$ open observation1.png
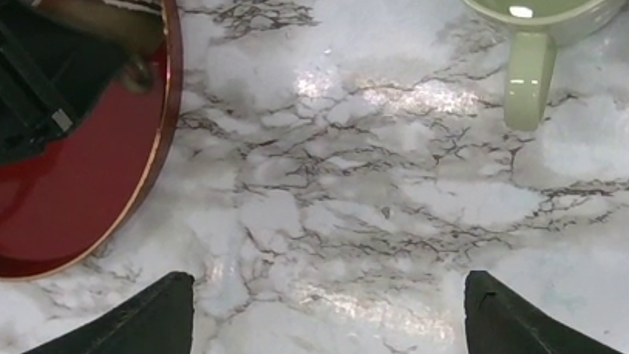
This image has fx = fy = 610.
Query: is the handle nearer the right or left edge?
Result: right
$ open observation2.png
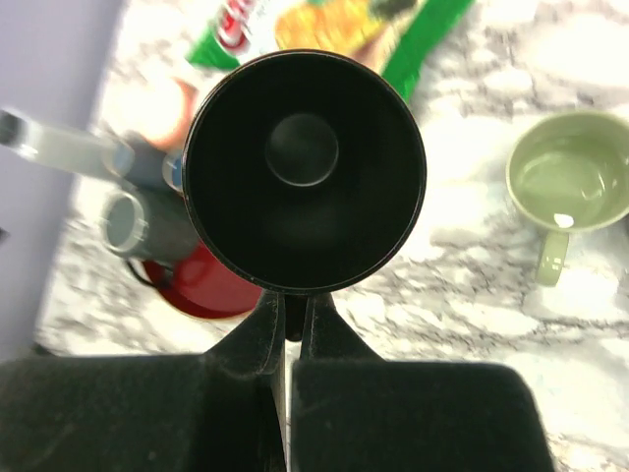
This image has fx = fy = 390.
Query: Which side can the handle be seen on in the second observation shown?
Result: right
